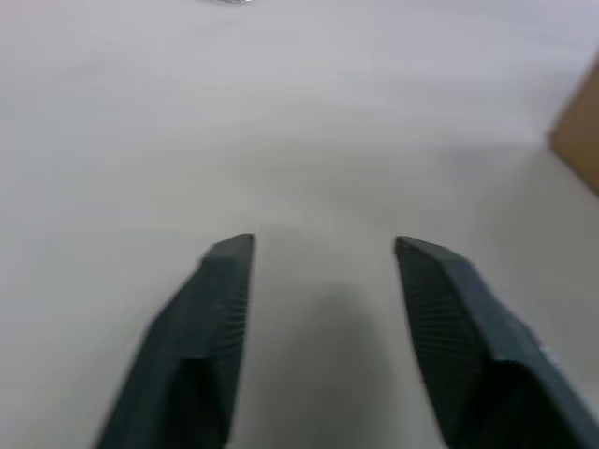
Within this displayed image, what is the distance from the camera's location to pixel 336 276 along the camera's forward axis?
0.319 ft

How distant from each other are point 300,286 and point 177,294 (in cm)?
3.4

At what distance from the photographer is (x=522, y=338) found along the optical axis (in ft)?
0.198

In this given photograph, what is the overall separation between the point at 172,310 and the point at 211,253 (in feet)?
0.074

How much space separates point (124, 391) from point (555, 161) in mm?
166

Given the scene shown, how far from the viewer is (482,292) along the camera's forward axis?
0.067 m

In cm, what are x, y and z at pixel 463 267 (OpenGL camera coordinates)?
(3.3, -0.8, -7.3)

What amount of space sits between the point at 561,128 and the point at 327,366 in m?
0.148

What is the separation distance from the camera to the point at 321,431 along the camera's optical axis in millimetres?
71

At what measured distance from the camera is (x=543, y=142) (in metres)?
0.152

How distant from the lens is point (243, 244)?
94mm

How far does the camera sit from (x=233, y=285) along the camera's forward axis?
75 mm

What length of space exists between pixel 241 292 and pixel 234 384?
0.020m

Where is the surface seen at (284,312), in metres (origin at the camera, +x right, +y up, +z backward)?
(-0.003, -0.021, -0.090)

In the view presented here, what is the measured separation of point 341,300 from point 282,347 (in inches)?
0.74

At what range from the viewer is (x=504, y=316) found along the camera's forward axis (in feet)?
0.206

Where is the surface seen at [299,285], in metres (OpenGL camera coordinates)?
(0.001, -0.015, -0.095)

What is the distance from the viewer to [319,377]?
80 mm
